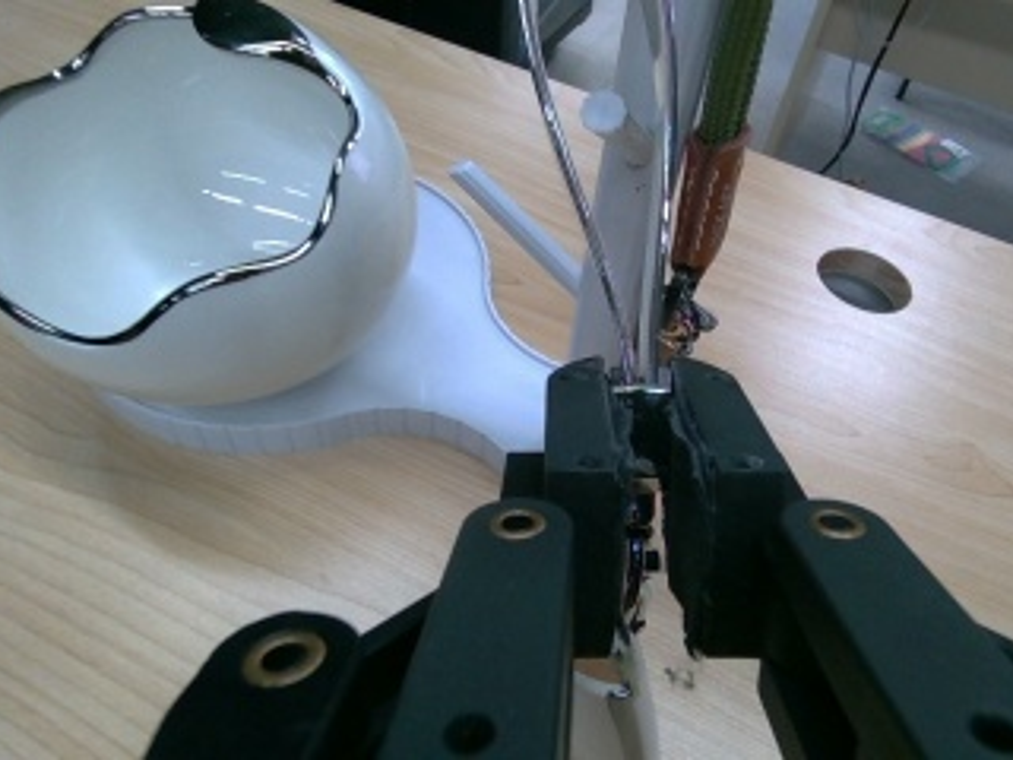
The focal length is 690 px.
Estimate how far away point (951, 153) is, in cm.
181.6
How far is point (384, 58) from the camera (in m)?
0.439
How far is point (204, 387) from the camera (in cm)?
20.1
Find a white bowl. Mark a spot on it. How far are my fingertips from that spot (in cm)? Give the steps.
Where the fingertips would meet: at (635, 419), depth ≈ 11.2 cm
White bowl: at (185, 188), depth ≈ 25.9 cm
Forward = object depth - fingertip depth = 25.9 - 11.2 = 14.7 cm
Right of the fingertips ≈ -15.9 cm
Down from the fingertips ≈ -7.9 cm
Straight-line distance = √(forward² + right² + down²) = √(14.7² + (-15.9)² + (-7.9)²) = 23.1 cm
